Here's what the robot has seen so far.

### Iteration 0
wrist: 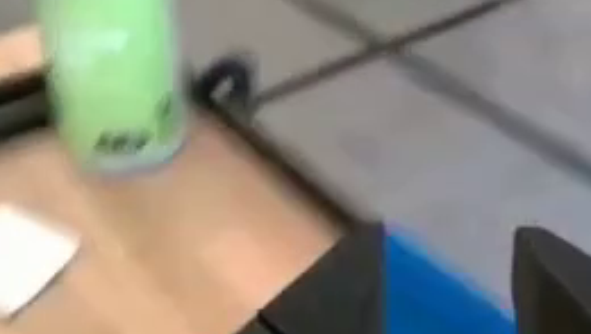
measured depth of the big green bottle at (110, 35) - 58.3 cm
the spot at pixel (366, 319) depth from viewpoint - 7.9 cm
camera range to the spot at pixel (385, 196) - 185.2 cm
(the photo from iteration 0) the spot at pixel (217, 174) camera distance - 67.7 cm

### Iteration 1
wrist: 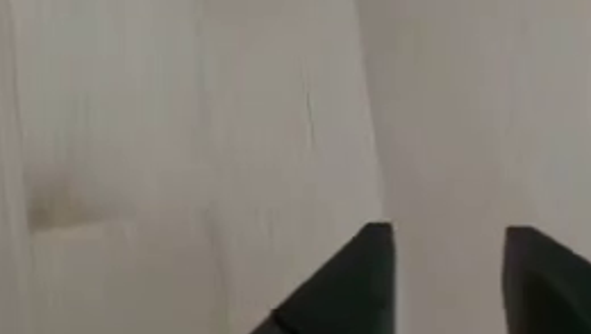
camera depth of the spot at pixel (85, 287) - 19.6 cm
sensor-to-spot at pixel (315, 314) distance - 7.6 cm
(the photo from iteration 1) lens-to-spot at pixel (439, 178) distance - 21.7 cm
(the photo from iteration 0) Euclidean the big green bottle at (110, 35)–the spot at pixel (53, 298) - 20.0 cm
